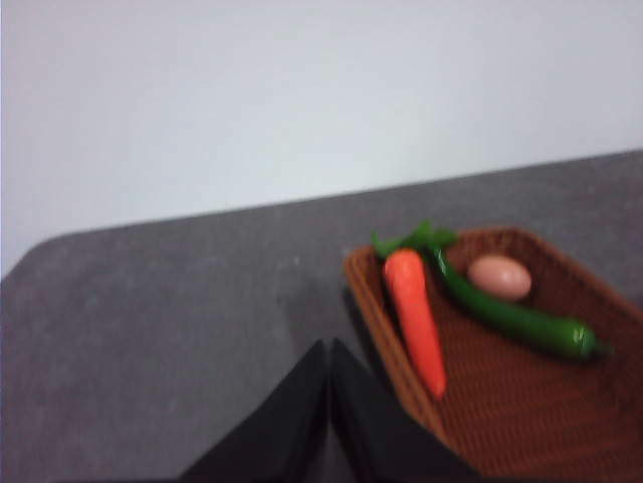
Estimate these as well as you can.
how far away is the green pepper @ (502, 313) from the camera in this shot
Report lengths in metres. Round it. 0.40
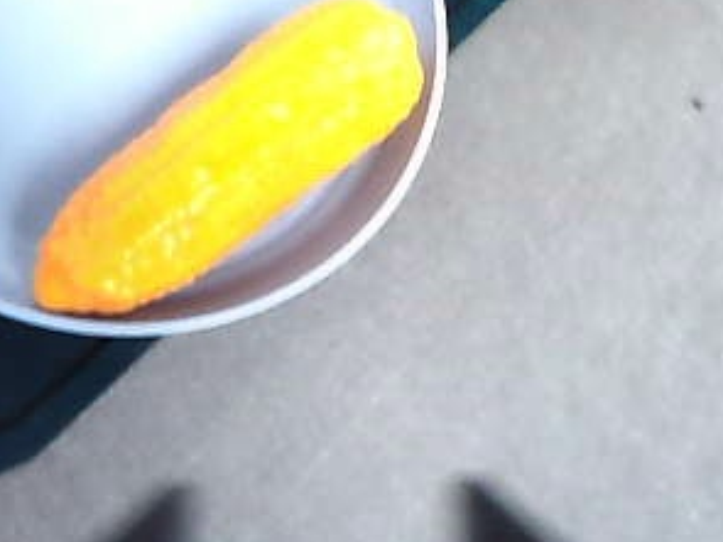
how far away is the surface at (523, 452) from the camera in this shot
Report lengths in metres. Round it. 0.38
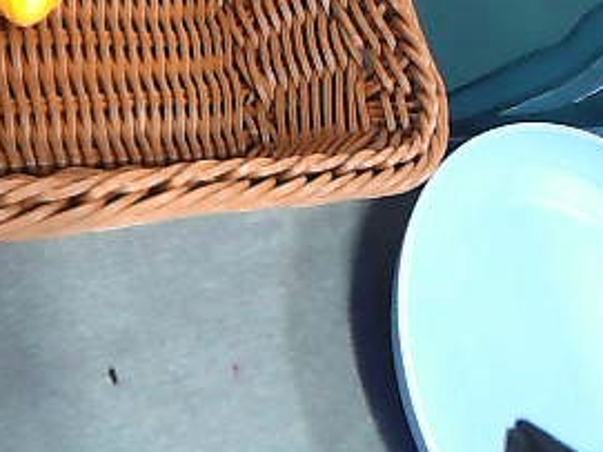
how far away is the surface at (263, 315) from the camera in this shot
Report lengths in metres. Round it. 0.35
